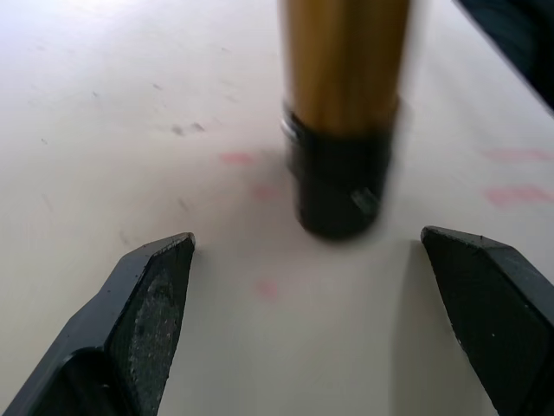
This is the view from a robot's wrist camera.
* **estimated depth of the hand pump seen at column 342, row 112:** 7.6 centimetres
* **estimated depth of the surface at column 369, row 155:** 8.5 centimetres
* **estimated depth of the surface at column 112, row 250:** 10.7 centimetres
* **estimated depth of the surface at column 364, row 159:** 8.6 centimetres
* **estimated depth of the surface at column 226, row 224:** 11.1 centimetres
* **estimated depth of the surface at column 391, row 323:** 9.1 centimetres
